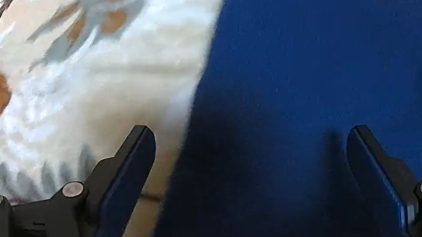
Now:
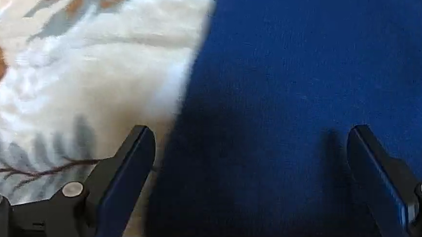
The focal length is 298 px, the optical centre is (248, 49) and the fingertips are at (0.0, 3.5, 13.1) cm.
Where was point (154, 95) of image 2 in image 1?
[158, 125]
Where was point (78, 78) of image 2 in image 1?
[81, 108]
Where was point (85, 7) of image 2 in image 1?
[87, 33]
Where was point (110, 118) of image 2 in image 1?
[115, 148]
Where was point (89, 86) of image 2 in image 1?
[92, 116]
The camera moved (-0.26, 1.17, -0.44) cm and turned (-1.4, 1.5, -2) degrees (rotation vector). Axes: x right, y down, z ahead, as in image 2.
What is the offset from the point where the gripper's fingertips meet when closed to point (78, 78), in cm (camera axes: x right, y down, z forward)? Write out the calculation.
Same point in image 1: (81, 108)
Lens distortion: too large to triangulate
Depth ≈ 17.2 cm
Right of the camera ≈ -11.2 cm
Down from the camera ≈ 1.9 cm
Offset = (right, down, depth) - fingertips = (-11.2, 1.9, 17.2) - (0.0, 3.5, 13.1) = (-11.2, -1.6, 4.1) cm
Between the fingers? no
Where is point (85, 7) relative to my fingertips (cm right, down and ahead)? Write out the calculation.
Same point in image 1: (87, 33)
Lens distortion: too large to triangulate
Depth ≈ 22.9 cm
Right of the camera ≈ -14.2 cm
Down from the camera ≈ -3.6 cm
Offset = (right, down, depth) - fingertips = (-14.2, -3.6, 22.9) - (0.0, 3.5, 13.1) = (-14.2, -7.1, 9.8) cm
Between the fingers? no
